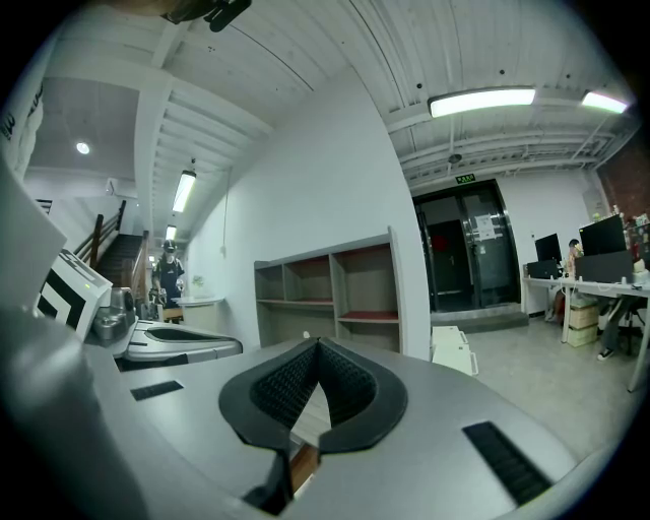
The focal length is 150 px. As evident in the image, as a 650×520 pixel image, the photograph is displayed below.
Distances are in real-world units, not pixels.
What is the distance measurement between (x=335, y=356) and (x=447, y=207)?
3.645m

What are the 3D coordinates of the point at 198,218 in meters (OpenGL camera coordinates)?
(-2.578, 0.872, -2.552)

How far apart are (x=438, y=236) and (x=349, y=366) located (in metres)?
3.571

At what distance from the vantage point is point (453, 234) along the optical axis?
254.0cm

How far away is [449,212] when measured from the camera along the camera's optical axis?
8.271 ft

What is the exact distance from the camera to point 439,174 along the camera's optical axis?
2.055 meters

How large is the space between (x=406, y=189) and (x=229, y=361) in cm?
70.7

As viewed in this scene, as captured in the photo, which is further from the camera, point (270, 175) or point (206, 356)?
point (270, 175)

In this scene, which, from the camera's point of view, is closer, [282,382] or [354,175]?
[282,382]

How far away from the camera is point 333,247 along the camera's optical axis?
621 millimetres

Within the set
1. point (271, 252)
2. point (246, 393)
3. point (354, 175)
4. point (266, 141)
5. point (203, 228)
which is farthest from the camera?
point (203, 228)

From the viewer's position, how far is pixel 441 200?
8.501 ft

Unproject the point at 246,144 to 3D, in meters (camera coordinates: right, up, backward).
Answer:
(-0.929, 1.373, -1.434)

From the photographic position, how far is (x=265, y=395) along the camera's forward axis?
51 mm

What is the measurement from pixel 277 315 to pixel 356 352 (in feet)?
3.179

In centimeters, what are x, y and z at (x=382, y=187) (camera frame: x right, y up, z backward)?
(24.5, 32.2, -60.7)

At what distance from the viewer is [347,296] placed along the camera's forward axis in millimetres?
659

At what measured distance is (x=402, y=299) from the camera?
18.74 inches

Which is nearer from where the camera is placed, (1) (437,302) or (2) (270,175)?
(2) (270,175)

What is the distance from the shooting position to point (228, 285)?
1426 mm

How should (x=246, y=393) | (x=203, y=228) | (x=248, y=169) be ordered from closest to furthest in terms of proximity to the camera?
1. (x=246, y=393)
2. (x=248, y=169)
3. (x=203, y=228)

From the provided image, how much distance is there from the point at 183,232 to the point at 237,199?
2.946 m

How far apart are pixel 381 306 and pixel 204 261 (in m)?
2.539
